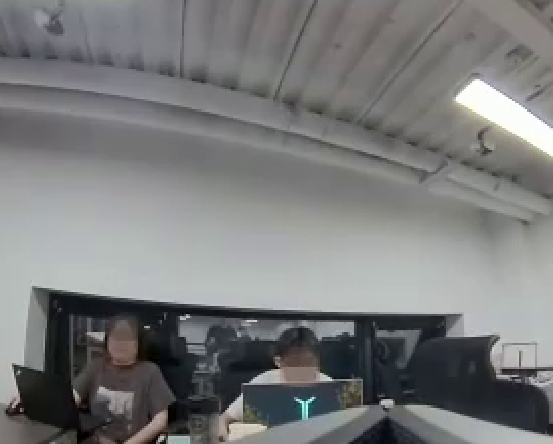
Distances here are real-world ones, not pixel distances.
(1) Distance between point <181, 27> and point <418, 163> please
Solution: 1.8 meters
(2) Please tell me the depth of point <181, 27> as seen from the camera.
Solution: 1.8 meters
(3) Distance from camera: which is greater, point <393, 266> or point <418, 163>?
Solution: point <393, 266>
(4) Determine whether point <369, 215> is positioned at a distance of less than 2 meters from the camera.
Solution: no
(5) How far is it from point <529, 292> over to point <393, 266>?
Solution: 1.6 meters
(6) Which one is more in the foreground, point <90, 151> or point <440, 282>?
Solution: point <90, 151>
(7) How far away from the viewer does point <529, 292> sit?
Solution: 2.3 meters
